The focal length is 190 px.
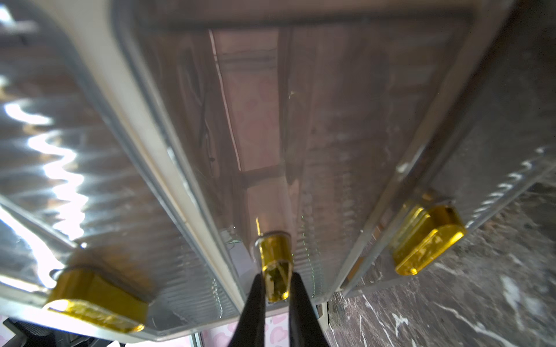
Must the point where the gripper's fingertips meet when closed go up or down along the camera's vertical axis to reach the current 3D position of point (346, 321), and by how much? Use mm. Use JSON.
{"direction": "down", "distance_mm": 223}

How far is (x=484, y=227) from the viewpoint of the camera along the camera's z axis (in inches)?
4.82

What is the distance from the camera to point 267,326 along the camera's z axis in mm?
665

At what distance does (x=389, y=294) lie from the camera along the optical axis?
23.4 cm

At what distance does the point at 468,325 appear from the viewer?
14.2cm

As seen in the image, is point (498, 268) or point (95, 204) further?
point (498, 268)

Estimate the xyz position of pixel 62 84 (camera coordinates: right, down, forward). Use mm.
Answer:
(-44, -17, 40)

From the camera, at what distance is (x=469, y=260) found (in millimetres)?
135

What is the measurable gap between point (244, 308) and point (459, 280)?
6.64 inches

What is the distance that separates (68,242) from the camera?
0.064 metres

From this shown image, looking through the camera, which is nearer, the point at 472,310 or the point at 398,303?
the point at 472,310

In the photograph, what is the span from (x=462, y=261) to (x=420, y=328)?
98mm

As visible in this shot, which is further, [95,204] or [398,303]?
[398,303]

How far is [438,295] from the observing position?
165mm

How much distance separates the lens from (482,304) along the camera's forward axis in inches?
5.17

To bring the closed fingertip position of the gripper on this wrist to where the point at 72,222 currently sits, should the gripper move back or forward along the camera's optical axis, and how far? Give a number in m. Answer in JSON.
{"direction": "back", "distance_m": 0.037}

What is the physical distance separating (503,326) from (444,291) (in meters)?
0.037

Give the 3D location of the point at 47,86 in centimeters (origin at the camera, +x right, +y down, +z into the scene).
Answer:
(-4.7, -1.7, 3.9)

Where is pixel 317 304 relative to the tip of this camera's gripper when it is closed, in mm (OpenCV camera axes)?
(32, 45, 58)

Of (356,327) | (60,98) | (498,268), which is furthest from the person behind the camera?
(356,327)

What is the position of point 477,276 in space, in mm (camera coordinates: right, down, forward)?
(137, 65, 131)

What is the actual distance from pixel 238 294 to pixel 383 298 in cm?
21.7

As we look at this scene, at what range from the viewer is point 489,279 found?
0.410 feet

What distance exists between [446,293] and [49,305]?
0.788 ft

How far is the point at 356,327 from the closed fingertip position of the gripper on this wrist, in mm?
354

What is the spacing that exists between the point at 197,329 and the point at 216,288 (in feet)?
0.240

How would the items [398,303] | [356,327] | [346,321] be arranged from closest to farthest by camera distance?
1. [398,303]
2. [356,327]
3. [346,321]
